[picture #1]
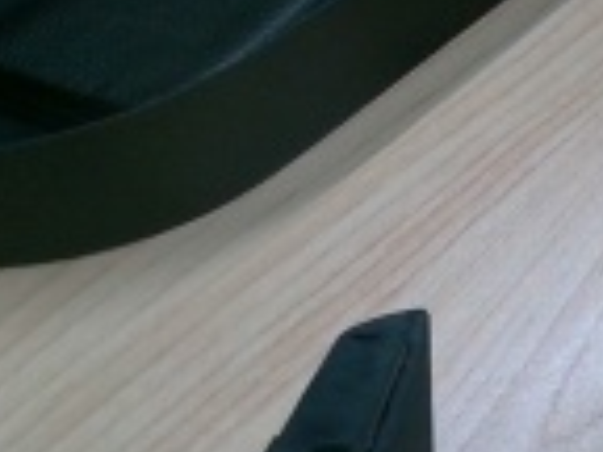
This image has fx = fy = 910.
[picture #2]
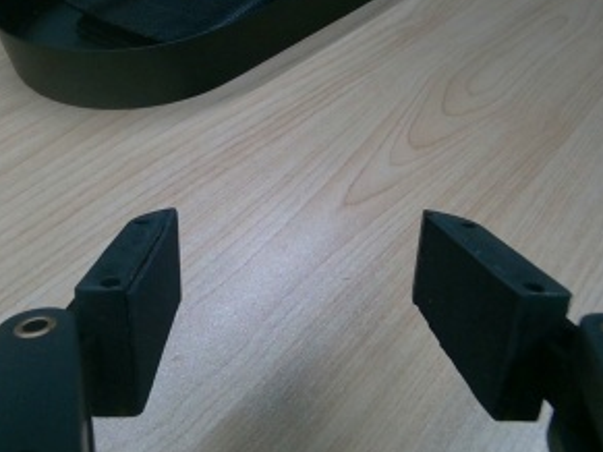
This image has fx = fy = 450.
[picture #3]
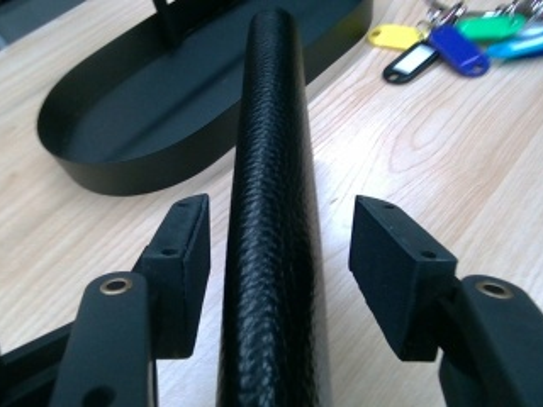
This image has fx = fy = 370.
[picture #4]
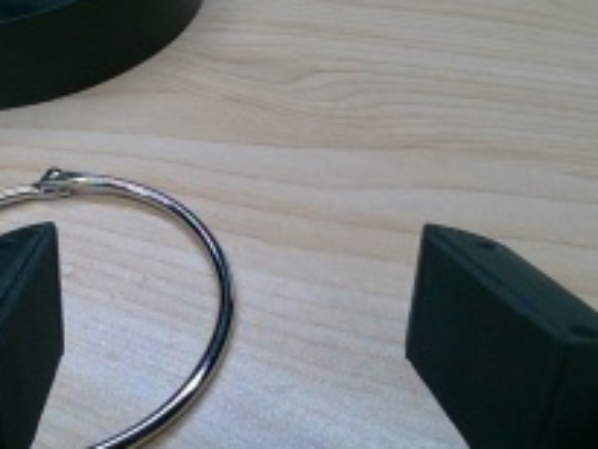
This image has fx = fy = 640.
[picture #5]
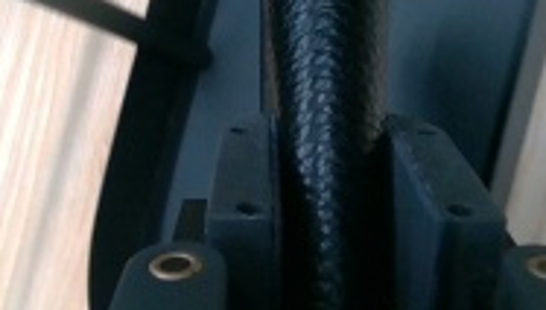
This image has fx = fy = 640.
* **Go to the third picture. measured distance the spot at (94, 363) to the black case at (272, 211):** 5.5 cm
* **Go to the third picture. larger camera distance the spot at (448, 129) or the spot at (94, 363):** The spot at (448, 129)
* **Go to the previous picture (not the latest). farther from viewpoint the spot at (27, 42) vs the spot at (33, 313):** The spot at (27, 42)
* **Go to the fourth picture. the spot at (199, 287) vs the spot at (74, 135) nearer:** The spot at (199, 287)
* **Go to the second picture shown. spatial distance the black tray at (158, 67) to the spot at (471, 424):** 18.0 cm
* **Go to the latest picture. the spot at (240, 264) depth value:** 7.6 cm
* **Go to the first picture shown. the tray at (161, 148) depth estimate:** 20.0 cm
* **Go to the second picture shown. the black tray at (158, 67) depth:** 19.6 cm
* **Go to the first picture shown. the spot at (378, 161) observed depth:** 21.4 cm
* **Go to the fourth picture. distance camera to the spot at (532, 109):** 20.2 cm
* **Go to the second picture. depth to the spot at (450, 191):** 18.4 cm
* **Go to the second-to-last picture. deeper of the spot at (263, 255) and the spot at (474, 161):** The spot at (474, 161)
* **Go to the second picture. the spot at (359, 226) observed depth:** 17.1 cm
